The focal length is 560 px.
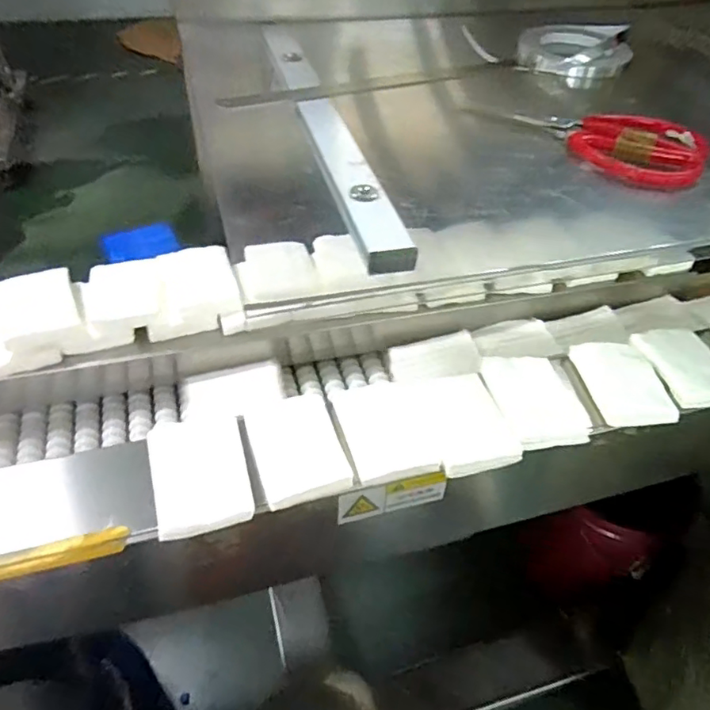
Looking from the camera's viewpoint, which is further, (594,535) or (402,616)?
(402,616)

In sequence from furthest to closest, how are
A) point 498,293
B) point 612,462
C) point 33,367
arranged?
point 612,462 → point 498,293 → point 33,367

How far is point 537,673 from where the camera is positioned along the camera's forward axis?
1282 mm

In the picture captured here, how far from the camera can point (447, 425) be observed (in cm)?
52.7

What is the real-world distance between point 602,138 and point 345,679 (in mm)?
926

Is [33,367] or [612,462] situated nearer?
[33,367]

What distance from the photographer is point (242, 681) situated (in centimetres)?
123.5

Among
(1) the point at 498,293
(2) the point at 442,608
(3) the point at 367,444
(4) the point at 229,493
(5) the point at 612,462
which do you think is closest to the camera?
(4) the point at 229,493

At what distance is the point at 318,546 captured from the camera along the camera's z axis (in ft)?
3.42

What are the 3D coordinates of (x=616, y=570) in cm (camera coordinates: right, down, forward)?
(56.4, 46.4, 121.4)

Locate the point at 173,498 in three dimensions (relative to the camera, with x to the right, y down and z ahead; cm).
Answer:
(-14.4, 11.3, 44.7)

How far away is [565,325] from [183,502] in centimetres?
49.8

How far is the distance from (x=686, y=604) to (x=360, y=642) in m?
0.72

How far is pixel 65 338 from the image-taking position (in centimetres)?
56.3

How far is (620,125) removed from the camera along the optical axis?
1.436 ft

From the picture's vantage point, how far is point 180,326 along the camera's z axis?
59.1cm

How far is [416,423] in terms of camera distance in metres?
0.53

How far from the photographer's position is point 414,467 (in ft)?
1.61

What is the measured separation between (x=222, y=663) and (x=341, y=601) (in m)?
0.30

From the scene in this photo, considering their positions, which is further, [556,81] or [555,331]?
[555,331]

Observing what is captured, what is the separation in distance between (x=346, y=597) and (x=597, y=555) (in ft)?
1.93

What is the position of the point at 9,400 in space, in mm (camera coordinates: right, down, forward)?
(-383, 51, 625)

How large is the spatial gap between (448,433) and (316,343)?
0.786 feet
